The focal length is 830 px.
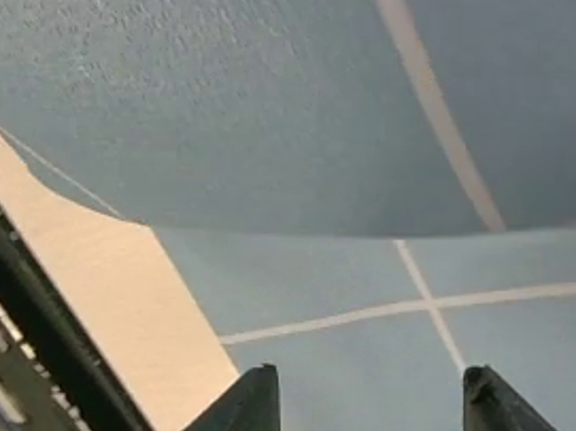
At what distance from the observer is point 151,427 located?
1.083 feet

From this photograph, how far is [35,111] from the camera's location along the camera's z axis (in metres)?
0.136

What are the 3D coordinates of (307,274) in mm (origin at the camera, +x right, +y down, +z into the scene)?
(6, 16, 225)

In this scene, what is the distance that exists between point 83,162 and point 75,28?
0.107 ft

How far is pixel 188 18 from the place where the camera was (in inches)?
4.41

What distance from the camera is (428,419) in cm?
22.7

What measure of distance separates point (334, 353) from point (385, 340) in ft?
0.068

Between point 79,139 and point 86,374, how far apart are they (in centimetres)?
21.7

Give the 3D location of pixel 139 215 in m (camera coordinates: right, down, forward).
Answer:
(-0.027, 0.000, 0.157)

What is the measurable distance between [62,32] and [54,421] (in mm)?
282

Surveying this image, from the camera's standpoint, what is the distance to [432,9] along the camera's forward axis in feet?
0.340

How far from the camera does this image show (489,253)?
0.186m

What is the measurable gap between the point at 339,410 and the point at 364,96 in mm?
157

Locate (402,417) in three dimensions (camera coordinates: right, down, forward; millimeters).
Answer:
(33, 58, 233)

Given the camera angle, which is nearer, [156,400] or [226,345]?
[226,345]

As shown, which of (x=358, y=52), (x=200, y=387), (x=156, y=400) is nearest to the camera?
(x=358, y=52)

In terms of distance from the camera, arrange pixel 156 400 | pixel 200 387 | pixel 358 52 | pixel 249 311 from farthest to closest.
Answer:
pixel 156 400
pixel 200 387
pixel 249 311
pixel 358 52

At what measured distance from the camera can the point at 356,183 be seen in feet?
0.403

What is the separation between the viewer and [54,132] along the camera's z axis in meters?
0.140

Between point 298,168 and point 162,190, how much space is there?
30 millimetres

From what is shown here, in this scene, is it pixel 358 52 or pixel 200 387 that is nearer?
pixel 358 52

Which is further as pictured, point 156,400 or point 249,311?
point 156,400

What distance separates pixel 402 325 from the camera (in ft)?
0.702
